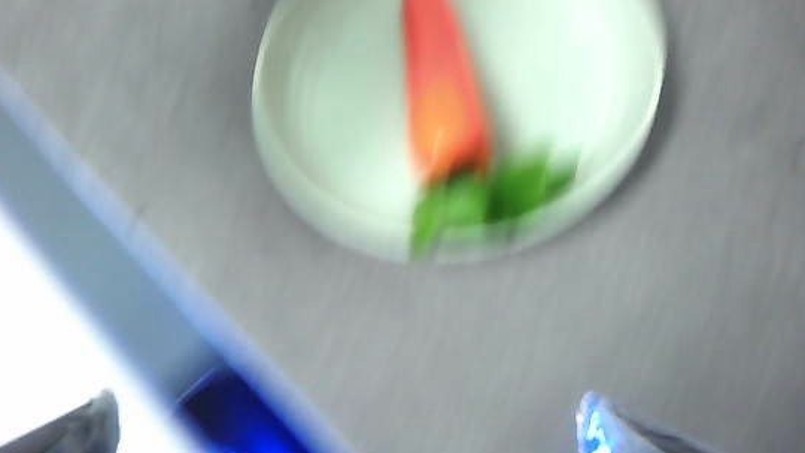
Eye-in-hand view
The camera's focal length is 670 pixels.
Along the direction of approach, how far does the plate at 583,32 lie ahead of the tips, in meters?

0.246

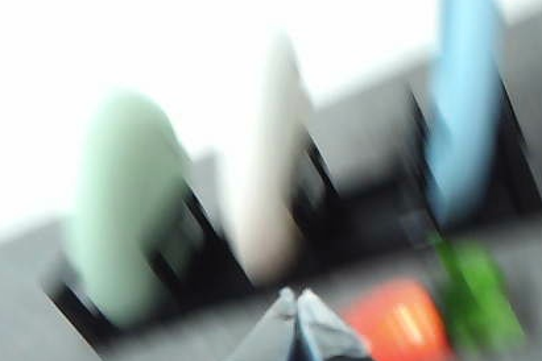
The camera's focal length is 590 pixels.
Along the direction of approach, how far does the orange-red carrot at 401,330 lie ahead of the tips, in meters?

0.170

